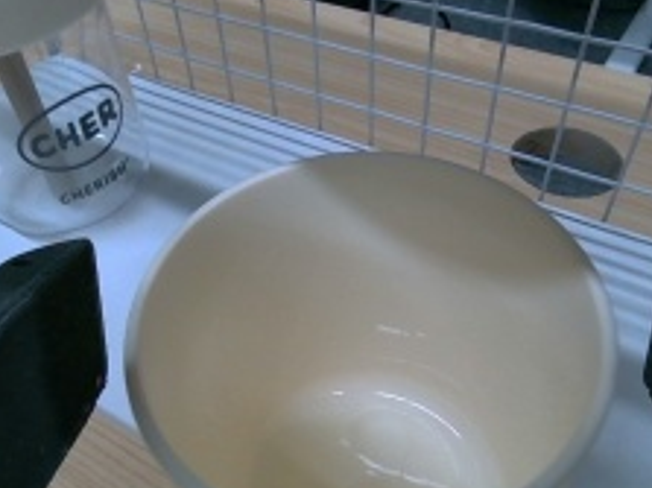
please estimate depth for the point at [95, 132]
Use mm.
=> 224
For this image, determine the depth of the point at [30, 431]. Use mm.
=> 74
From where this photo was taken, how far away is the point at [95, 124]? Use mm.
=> 223
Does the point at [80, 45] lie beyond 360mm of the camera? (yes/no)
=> no
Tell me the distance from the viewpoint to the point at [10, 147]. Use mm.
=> 213
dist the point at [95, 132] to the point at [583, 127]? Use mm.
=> 222
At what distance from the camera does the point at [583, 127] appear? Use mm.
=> 306
